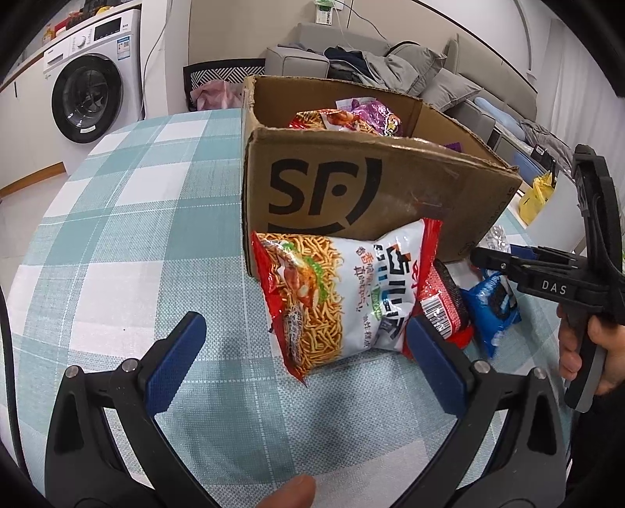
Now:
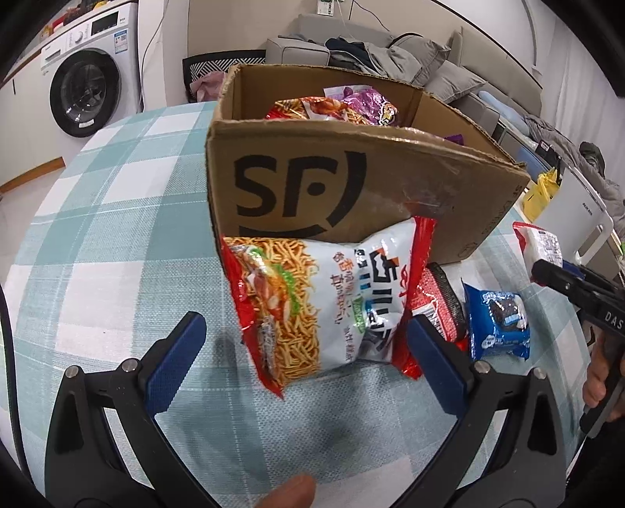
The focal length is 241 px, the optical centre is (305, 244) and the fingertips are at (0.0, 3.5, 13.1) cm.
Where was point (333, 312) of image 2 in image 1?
[356, 300]
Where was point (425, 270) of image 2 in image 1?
[432, 266]
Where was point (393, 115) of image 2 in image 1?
[397, 126]
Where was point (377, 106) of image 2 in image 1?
[382, 117]
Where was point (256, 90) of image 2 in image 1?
[265, 101]
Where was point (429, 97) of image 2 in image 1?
[429, 108]
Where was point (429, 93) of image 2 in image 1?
[428, 104]
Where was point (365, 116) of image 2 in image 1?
[373, 127]
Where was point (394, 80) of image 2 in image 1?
[394, 91]
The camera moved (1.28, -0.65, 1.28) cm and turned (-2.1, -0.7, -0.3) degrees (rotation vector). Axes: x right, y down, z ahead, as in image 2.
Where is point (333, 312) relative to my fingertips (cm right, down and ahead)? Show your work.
In image 1: (356, 300)
Lens distortion: small
Corrected for the turn = (356, 300) rotated by (2.1, 0.7, 0.3) degrees = (358, 291)
Shift in x = 358 - 333 = 25 px
Pixels from centre = 358 - 305 = 53 px
Depth = (focal length × move right - pixels from centre × move ahead) / shift = (241 × 1.28 - 53 × 1.28) / 25 = (308.48 - 67.84) / 25 = 240.64 / 25 = 9.6 cm
Right of the camera = (x - centre x) × depth / focal length = (333 - 305) × 9.6 / 241 = 1.1 cm
Down from the camera = (y - centre y) × depth / focal length = (312 - 244) × 9.6 / 241 = 2.7 cm
Offset = (right, down, depth) - fingertips = (1.1, 2.7, 9.6) - (0.0, 3.5, 13.1) = (1.1, -0.8, -3.5) cm
Would the fingertips close on that exact spot? maybe
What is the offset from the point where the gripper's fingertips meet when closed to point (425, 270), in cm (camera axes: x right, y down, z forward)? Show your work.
In image 1: (432, 266)
Lens distortion: significant, but it mostly cancels in the depth
Corrected for the turn = (432, 266) rotated by (2.1, 0.7, 0.3) degrees = (435, 258)
Shift in y = 258 - 270 = -12 px
Pixels from centre = 258 - 244 = 14 px
Depth = (focal length × move down - pixels from centre × move ahead) / shift = (241 × (-0.65) - 14 × 1.28) / (-12) = (-156.65 - 17.92) / (-12) = -174.57 / (-12) = 14.5 cm
Right of the camera ≈ 7.9 cm
Down from the camera ≈ 1.7 cm
Offset = (right, down, depth) - fingertips = (7.9, 1.7, 14.5) - (0.0, 3.5, 13.1) = (7.9, -1.8, 1.4) cm
Would the fingertips close on that exact spot? no
